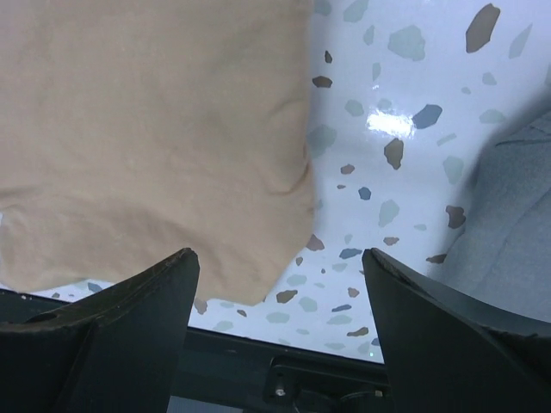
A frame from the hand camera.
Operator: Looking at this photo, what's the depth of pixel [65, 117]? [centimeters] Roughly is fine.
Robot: 20 cm from the camera.
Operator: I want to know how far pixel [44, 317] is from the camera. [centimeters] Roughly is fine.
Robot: It's roughly 7 cm from the lens.
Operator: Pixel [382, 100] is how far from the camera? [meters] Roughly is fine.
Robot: 0.18 m, roughly.
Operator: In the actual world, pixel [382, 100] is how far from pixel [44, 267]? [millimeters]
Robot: They're about 282 mm apart.
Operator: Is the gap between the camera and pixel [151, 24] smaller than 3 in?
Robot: No
